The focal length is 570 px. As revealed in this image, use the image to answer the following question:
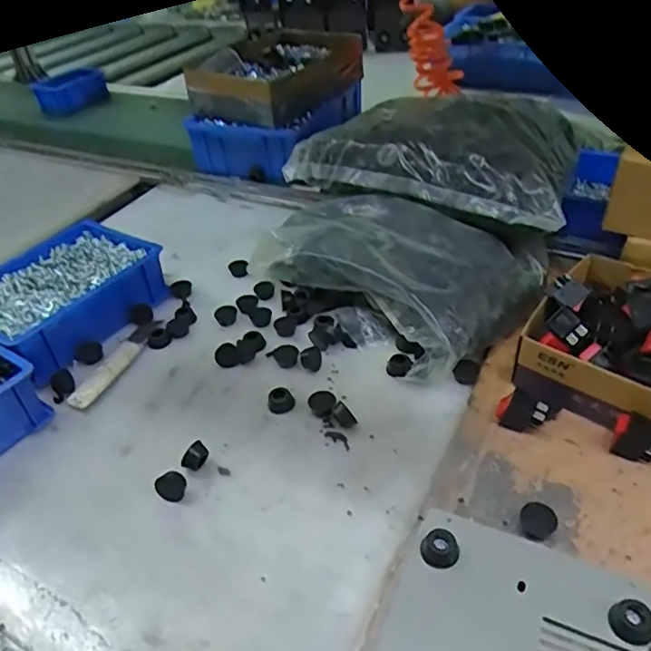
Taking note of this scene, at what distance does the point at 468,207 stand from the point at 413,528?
1.058 feet

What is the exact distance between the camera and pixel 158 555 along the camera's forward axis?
0.42 m

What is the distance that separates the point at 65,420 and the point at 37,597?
17.1cm

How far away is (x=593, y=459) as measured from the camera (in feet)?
1.48

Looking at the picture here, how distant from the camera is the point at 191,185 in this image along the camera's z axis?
2.935ft

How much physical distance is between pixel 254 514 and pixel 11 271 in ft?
1.31

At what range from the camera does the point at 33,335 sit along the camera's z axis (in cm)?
54.0

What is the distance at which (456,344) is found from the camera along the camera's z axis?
506 mm

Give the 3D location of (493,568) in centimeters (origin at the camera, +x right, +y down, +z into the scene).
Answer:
(11.1, 16.1, 37.7)

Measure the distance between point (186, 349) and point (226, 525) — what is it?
22.1 centimetres

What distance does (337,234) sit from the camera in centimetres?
58.5

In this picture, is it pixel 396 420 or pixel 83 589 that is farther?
pixel 396 420

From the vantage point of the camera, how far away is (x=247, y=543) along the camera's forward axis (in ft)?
1.39

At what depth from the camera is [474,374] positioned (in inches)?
20.75

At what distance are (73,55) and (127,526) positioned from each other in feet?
3.54

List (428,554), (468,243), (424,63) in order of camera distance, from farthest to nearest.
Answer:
(424,63) > (468,243) > (428,554)

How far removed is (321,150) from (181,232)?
0.24m

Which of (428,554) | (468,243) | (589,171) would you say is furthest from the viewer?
(589,171)

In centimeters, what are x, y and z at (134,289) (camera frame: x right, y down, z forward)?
(-20.9, -3.9, 62.4)

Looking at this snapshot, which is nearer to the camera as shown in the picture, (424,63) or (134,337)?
(134,337)

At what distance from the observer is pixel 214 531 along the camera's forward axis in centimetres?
43.1

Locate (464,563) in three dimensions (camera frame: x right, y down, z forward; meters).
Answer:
(0.093, 0.158, 0.379)

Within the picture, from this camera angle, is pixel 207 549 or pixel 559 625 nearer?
pixel 559 625
